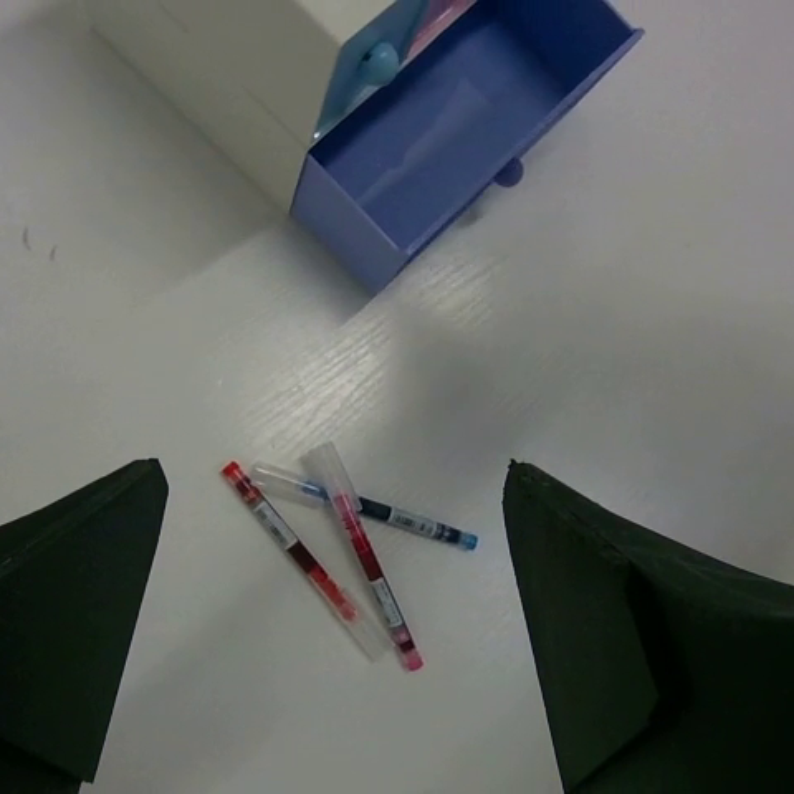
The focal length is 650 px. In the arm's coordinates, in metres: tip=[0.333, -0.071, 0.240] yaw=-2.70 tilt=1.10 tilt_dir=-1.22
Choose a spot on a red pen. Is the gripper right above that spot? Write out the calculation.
Red pen: pixel (348, 612)
Going straight down, the gripper lands at: (273, 517)
Error right in the picture ≈ 0.044 m
Error up in the picture ≈ -0.054 m
Picture right, in the arm's axes = (cos(yaw), sin(yaw)) = (cos(-2.70), sin(-2.70)) = (-0.904, -0.427)
Picture up, in the arm's axes = (-sin(yaw), cos(yaw)) = (0.427, -0.904)
Move = error right × picture right + error up × picture up = 0.044 × (-0.904, -0.427) + (-0.054) × (0.427, -0.904) = (-0.063, 0.030) m
Goal = tip + move = (0.333, -0.071) + (-0.063, 0.030) = (0.270, -0.041) m
Length of the move = √((-0.063)² + 0.030²) = 0.070 m
Lined up (within 0.02 m)? 0.070 ≥ 0.02, so no
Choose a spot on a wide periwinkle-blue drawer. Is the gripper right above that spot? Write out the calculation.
Wide periwinkle-blue drawer: pixel (411, 157)
Going straight down, the gripper lands at: (273, 517)
Error right in the picture ≈ 0.086 m
Error up in the picture ≈ 0.234 m
Picture right, in the arm's axes = (cos(yaw), sin(yaw)) = (cos(-2.70), sin(-2.70)) = (-0.904, -0.427)
Picture up, in the arm's axes = (-sin(yaw), cos(yaw)) = (0.427, -0.904)
Move = error right × picture right + error up × picture up = 0.086 × (-0.904, -0.427) + 0.234 × (0.427, -0.904) = (0.022, -0.248) m
Goal = tip + move = (0.333, -0.071) + (0.022, -0.248) = (0.355, -0.319) m
Length of the move = √(0.022² + (-0.248)²) = 0.249 m
Lined up (within 0.02 m)? 0.249 ≥ 0.02, so no
